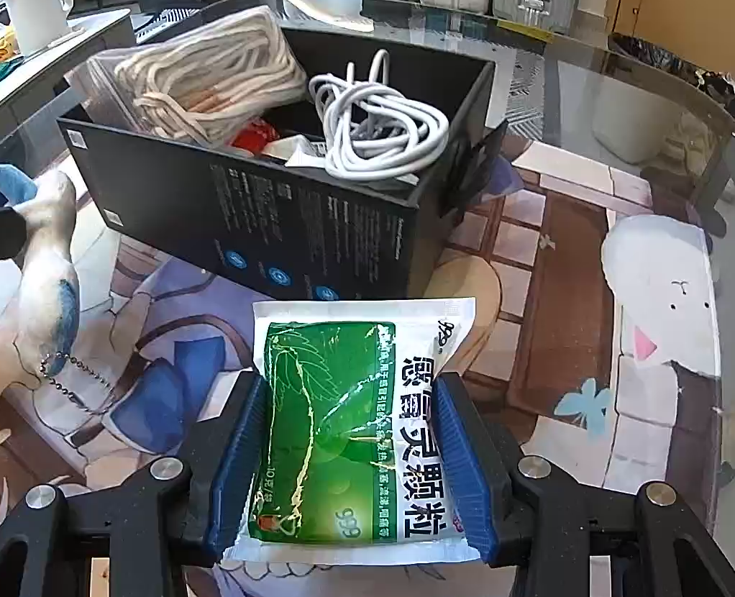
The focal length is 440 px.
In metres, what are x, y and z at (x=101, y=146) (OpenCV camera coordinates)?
(-0.113, -0.064, 0.156)

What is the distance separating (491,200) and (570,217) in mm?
47

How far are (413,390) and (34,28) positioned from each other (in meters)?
1.209

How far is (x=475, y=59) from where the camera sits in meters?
0.182

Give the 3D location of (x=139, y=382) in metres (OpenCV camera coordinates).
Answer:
(-0.094, 0.036, 0.164)

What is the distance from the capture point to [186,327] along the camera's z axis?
0.592 feet

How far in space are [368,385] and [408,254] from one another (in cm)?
4.1

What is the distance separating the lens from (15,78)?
0.652 m

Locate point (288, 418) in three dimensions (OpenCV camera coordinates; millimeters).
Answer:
(-22, 33, 117)

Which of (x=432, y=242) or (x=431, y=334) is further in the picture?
(x=432, y=242)

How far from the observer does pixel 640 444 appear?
0.489ft

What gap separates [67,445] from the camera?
14.4 centimetres

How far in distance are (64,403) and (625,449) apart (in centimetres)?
23.5

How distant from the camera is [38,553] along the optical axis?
0.154ft

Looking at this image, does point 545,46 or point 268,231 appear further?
point 545,46

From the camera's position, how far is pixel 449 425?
0.330 ft

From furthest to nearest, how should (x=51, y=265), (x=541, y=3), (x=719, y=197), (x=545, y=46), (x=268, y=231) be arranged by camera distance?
(x=541, y=3), (x=545, y=46), (x=719, y=197), (x=268, y=231), (x=51, y=265)

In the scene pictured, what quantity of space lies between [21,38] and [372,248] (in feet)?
3.933

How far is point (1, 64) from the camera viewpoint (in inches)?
27.77

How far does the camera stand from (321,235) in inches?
5.59

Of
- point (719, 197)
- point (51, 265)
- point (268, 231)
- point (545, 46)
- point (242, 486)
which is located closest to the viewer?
point (242, 486)

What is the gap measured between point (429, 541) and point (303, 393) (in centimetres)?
5.4

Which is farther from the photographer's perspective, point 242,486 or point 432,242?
point 432,242
